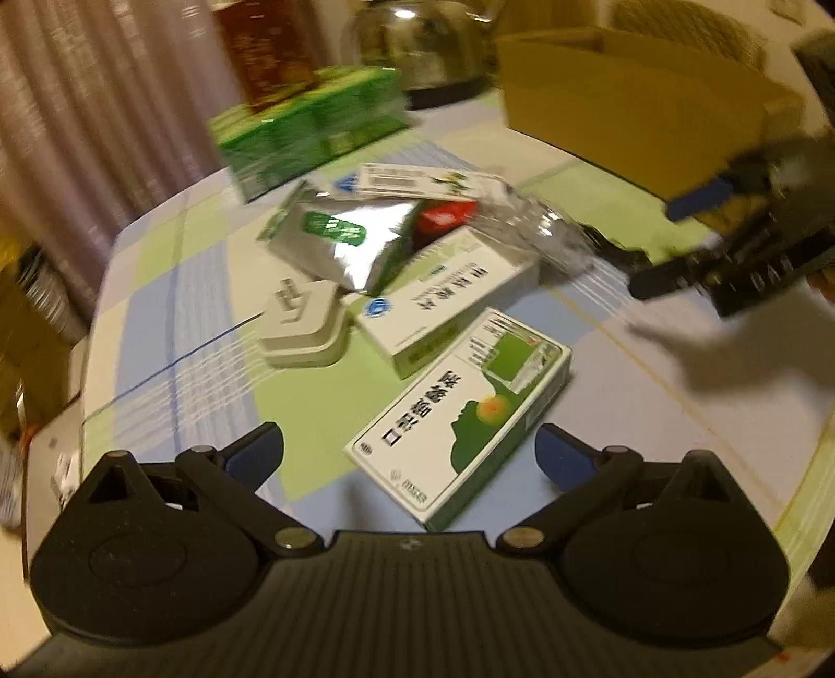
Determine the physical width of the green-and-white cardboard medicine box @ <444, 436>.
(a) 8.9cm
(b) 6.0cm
(b) 6.0cm
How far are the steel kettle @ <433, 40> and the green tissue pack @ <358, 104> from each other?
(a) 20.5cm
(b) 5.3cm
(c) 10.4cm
(a) 20.5cm
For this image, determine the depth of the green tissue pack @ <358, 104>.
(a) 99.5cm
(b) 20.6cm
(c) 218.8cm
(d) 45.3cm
(d) 45.3cm
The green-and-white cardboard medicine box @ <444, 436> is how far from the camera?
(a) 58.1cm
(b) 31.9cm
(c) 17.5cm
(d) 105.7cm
(c) 17.5cm
